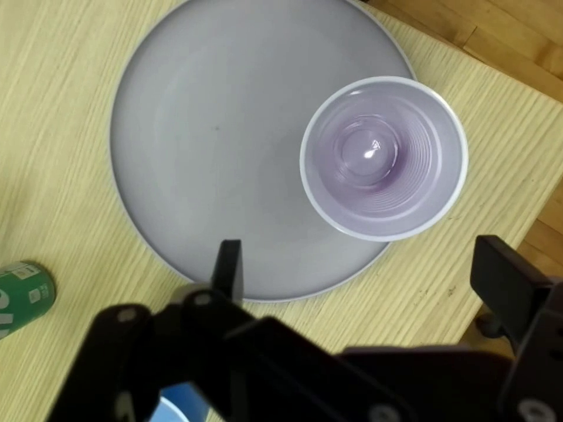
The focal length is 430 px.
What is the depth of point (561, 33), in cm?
99.0
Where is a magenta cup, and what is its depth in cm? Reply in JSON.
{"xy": [383, 154], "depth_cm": 35.9}
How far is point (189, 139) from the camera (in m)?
0.374
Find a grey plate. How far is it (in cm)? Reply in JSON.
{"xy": [238, 66], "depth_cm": 36.2}
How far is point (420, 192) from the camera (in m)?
0.280
